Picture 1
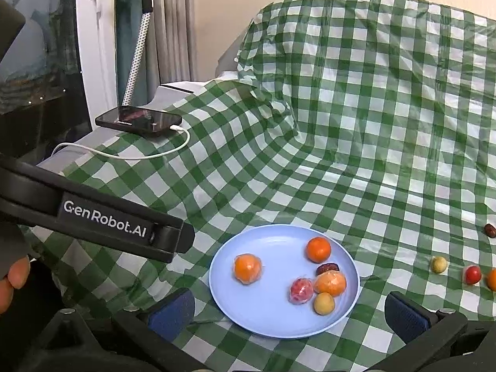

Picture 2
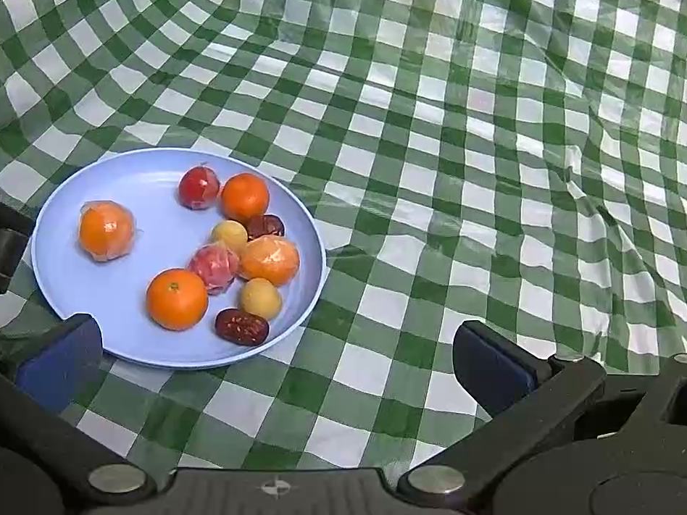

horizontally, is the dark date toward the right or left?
left
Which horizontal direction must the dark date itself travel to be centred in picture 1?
left
